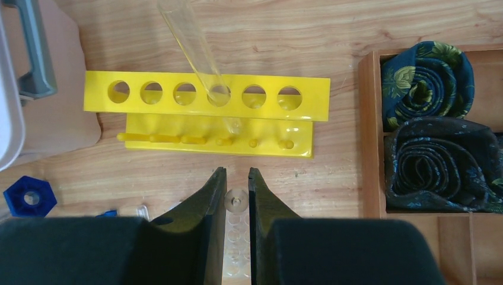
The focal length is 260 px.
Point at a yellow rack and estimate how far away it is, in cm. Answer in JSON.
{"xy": [207, 122], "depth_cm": 30.9}
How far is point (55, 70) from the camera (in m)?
0.251
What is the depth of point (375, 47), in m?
0.310
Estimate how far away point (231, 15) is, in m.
0.323
